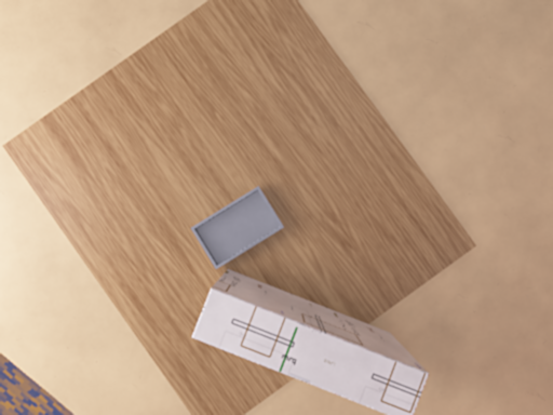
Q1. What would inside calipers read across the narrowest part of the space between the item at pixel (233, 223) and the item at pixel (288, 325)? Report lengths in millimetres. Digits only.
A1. 7

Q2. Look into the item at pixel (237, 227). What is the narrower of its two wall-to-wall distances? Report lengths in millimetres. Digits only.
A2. 45

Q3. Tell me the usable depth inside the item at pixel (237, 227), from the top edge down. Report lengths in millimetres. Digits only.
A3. 8

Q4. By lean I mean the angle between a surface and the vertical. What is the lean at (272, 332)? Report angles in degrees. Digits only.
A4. 90

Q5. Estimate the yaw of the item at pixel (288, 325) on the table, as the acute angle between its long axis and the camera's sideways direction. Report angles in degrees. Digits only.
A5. 21

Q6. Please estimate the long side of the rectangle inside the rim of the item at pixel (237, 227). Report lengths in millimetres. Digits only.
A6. 78

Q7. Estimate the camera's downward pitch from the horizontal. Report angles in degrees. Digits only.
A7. 89

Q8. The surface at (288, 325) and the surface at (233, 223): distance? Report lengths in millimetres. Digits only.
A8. 134

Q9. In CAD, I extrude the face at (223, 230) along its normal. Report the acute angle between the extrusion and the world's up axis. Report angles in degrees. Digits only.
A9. 0

